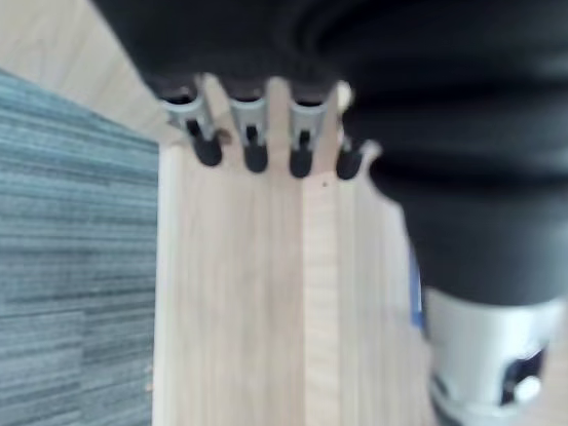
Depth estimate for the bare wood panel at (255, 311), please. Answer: 68.5 cm
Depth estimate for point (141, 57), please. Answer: 7.4 cm
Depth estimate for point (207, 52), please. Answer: 6.7 cm
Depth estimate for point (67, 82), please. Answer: 43.9 cm
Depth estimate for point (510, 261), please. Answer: 5.5 cm
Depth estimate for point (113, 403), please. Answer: 54.3 cm
